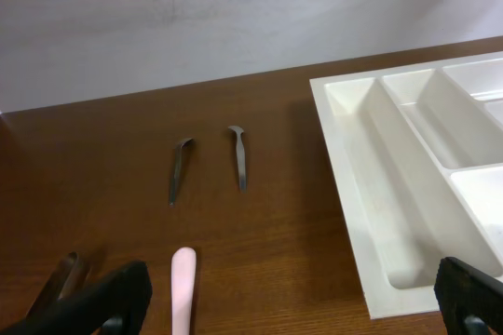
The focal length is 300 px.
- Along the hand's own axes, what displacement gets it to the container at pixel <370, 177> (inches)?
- 3.3 in to the right; 3.3 in down; 9.0 in forward
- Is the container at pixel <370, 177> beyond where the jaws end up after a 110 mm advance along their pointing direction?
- yep
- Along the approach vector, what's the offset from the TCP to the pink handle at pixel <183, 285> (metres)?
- 0.114 m
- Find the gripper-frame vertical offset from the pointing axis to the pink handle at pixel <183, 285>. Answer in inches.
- 5.1 in down
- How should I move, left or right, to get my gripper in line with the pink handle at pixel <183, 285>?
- left
